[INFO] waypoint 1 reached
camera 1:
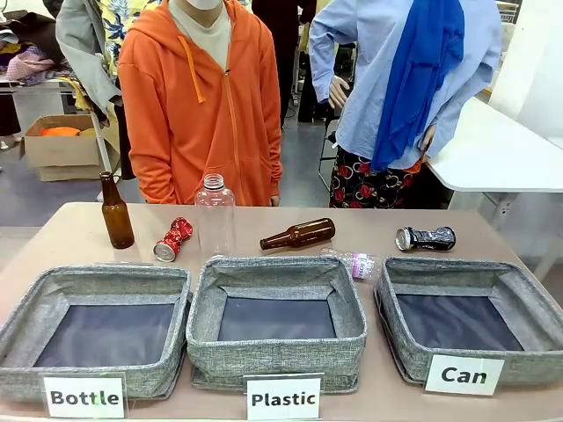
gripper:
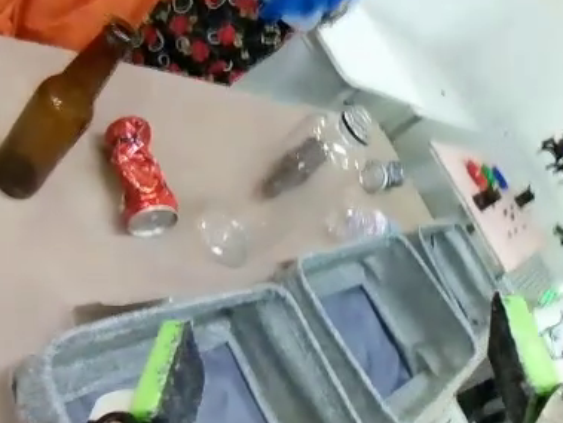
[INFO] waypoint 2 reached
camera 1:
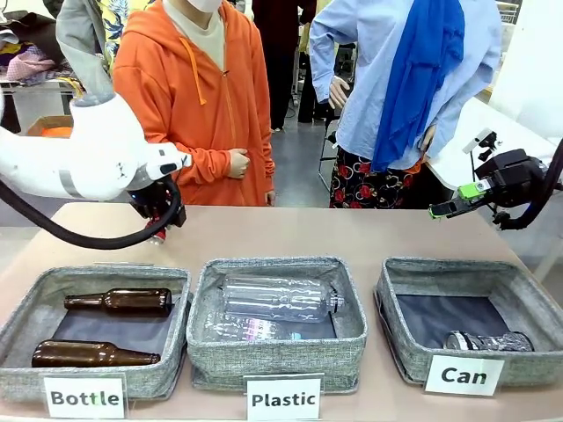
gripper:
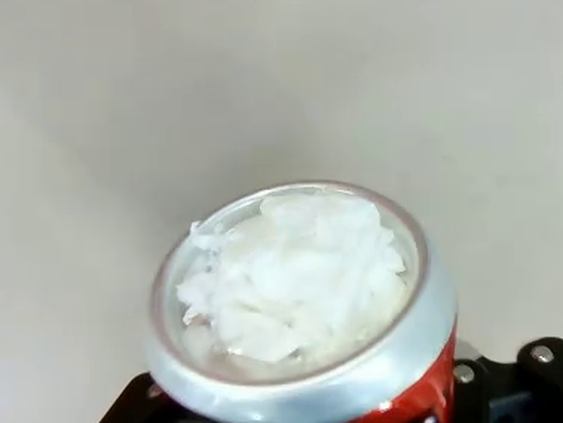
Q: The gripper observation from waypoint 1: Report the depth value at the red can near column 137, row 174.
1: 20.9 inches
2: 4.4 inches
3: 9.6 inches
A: 1
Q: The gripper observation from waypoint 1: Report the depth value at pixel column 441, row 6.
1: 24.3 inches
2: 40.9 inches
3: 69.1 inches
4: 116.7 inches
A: 4
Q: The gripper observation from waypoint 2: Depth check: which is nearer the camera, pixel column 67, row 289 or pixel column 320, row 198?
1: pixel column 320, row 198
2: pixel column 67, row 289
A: 1
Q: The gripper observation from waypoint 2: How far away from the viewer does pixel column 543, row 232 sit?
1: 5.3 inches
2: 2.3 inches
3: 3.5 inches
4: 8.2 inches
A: 4
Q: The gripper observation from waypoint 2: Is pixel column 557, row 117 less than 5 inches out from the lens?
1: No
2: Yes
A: 1
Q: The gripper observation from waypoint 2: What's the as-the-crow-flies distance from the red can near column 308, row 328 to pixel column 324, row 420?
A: 0.6 inches
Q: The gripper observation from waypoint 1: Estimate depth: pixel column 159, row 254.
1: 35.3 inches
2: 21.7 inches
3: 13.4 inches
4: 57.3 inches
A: 2
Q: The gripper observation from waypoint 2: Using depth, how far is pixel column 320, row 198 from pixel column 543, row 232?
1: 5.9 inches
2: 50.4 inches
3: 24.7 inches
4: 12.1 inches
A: 1
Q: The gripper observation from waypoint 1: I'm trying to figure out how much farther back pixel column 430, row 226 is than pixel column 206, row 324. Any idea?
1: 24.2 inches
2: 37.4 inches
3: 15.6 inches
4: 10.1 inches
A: 3
